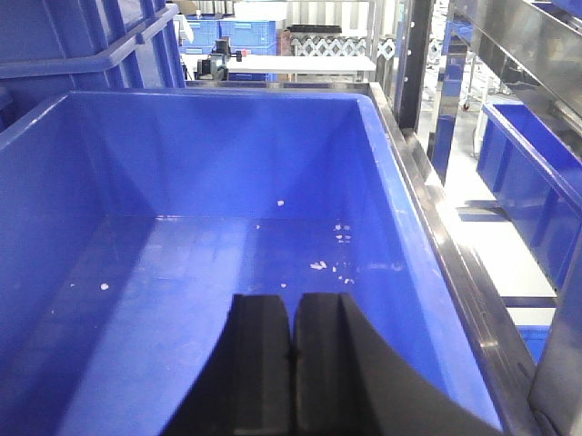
**Question:** Check whether the distance from the camera to the point at (311, 111) is below 120 cm. (yes/no)
**Answer:** Yes

**Question:** Of the point at (179, 361) and the point at (476, 408), which has the smaller depth?
**Answer:** The point at (476, 408)

**Question:** If I'm looking through this camera, how far away is the point at (197, 332) (centimetres)?
**Answer:** 43.3 cm

**Question:** What is the Euclidean distance between the point at (311, 111) and the point at (239, 302) (centimetres)?
**Answer:** 43.6 cm

**Question:** Need depth of the point at (406, 101) from the camera. I need it in centimetres.
**Answer:** 88.1 cm

